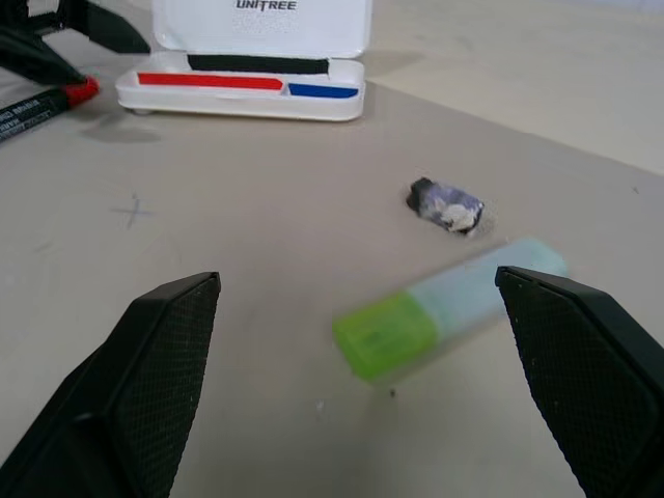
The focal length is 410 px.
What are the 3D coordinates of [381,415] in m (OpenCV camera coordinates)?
(0.020, 0.060, 0.147)

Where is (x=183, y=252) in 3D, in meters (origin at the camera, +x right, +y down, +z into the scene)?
(-0.073, 0.001, 0.207)

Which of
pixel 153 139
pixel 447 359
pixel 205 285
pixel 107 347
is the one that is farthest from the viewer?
pixel 153 139

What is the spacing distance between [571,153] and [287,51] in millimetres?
233

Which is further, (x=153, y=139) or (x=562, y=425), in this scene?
(x=153, y=139)

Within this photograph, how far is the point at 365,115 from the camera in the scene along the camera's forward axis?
31.9cm

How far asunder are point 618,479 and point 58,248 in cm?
24.6

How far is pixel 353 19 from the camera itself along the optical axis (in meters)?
0.332

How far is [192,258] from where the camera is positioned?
0.666 ft

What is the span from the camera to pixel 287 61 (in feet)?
1.102

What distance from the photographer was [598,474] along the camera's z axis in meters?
0.065

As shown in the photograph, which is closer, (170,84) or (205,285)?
(205,285)

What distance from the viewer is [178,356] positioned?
0.248ft

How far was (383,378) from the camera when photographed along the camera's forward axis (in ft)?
0.523

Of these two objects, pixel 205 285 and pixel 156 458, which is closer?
pixel 156 458

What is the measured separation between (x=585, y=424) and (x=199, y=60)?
1.216 ft

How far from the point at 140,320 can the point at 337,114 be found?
0.831 feet

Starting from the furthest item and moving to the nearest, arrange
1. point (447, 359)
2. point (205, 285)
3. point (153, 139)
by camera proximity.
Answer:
point (153, 139)
point (447, 359)
point (205, 285)

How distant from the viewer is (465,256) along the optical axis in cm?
20.7

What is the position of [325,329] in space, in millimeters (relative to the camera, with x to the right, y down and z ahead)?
(-1, 34, 177)

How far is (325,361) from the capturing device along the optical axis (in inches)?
6.54

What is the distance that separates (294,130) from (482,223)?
0.500ft

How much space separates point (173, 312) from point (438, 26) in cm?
53.6
